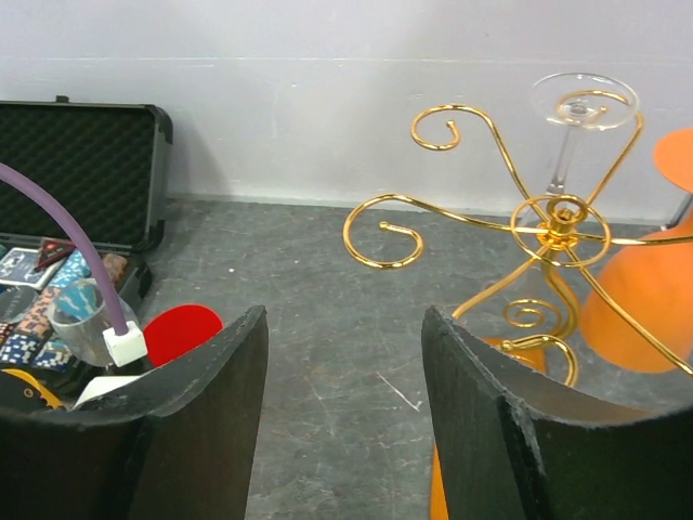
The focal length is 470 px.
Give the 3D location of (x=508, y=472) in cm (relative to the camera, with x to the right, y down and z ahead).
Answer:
(2.4, 3.2, 6.9)

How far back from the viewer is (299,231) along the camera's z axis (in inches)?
29.45

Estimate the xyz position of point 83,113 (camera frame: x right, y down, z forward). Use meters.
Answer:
(-0.390, -0.218, 0.693)

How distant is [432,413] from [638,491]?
0.088 m

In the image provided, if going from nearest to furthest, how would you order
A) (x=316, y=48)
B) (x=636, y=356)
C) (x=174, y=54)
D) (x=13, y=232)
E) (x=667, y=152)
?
(x=667, y=152), (x=636, y=356), (x=316, y=48), (x=174, y=54), (x=13, y=232)

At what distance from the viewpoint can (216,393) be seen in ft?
0.297

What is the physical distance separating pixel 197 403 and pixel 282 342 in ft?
1.783

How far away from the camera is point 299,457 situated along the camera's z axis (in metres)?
0.515

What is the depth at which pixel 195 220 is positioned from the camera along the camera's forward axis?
2.572ft

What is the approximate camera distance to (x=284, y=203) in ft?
2.611

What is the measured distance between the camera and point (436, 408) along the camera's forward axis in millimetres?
125

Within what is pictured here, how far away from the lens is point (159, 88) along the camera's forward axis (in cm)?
70.3

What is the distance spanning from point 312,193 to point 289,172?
52 millimetres

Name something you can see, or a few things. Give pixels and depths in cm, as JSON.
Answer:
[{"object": "cards", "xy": [22, 265], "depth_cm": 66.3}, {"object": "rack", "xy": [554, 212], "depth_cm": 27.2}, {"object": "case", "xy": [56, 142], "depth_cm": 70.9}]

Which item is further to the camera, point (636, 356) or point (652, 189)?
point (652, 189)

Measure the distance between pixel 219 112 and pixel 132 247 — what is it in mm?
241

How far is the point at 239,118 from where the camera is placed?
720 mm

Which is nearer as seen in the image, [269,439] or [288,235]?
[269,439]
